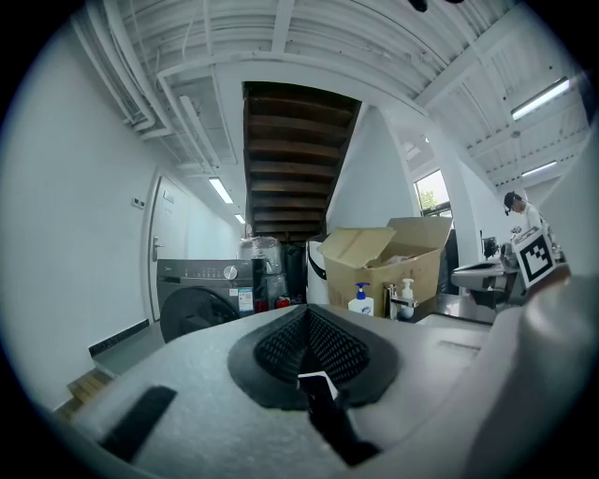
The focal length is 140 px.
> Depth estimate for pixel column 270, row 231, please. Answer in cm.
239.1 centimeters
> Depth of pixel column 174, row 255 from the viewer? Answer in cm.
179.1 centimeters
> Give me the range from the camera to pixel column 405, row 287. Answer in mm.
514 millimeters
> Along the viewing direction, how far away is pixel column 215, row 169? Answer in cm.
204.3 centimeters
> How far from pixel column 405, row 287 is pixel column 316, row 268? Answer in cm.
102.8 centimeters
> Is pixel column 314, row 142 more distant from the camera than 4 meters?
nope
